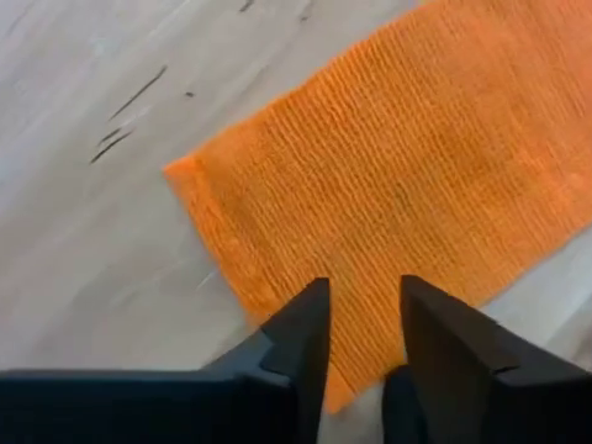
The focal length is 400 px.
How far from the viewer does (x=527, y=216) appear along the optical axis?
0.477 ft

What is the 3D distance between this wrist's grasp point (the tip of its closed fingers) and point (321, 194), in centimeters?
4.5

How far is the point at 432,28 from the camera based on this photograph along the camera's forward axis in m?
0.14

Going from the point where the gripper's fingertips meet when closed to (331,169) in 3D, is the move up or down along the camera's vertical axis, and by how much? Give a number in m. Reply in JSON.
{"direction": "up", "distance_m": 0.038}

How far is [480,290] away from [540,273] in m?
0.03

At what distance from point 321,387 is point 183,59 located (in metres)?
0.11

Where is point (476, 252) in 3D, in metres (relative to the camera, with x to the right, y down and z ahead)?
(0.068, 0.011, 0.145)

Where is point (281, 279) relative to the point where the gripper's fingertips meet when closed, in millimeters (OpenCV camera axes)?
(-25, 0, 32)

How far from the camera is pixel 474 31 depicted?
139 millimetres

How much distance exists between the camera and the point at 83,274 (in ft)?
0.45

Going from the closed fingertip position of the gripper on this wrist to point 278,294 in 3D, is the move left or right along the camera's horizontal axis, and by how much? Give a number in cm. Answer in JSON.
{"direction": "left", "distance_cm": 2.6}

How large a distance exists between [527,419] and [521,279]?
0.378 feet

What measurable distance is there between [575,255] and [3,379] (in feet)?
0.58

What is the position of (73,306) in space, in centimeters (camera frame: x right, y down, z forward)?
(-7.3, 2.8, 13.8)

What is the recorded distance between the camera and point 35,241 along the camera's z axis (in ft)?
0.45

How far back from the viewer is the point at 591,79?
14.3cm

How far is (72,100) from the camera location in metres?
0.13

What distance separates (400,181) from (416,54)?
4.5 cm

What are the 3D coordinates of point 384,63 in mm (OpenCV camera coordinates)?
(31, -56, 138)

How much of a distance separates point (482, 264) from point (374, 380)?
60 millimetres

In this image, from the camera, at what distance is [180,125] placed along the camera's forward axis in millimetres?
136

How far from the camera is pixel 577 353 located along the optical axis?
0.493 feet
